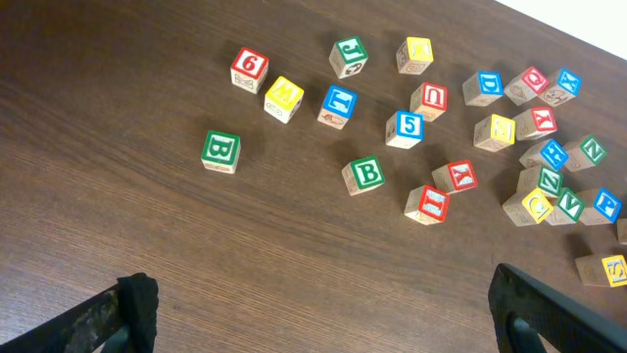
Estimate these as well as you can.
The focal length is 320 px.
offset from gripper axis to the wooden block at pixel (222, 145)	8.6 cm left / 3.3 cm down
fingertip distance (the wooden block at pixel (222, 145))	23.1 cm
